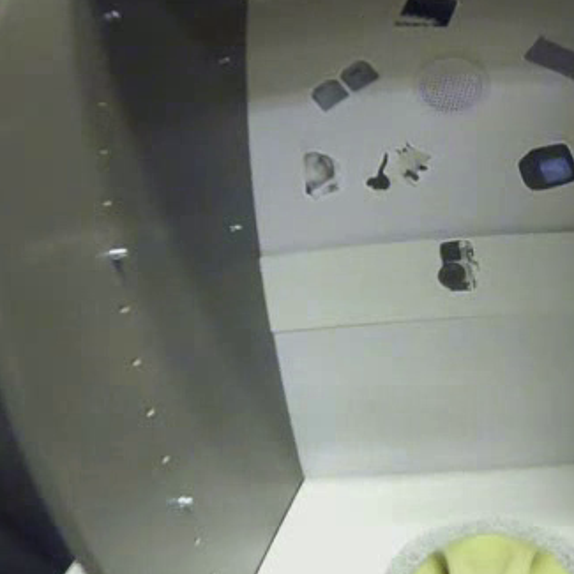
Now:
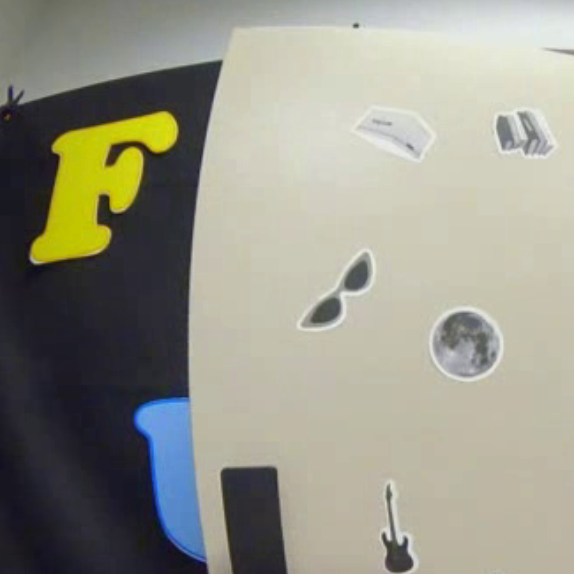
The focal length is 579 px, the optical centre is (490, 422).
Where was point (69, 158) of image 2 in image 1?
out of view
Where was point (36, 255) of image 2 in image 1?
out of view
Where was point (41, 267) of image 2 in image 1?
out of view
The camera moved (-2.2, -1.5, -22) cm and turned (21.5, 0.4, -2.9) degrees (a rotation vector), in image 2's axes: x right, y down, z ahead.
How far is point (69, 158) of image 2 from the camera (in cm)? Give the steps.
Same point in image 1: out of view, so can't triangulate
Depth by eye: about 68.0 cm
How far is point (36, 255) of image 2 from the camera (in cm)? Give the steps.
Same point in image 1: out of view, so can't triangulate
Depth by eye: about 68.7 cm
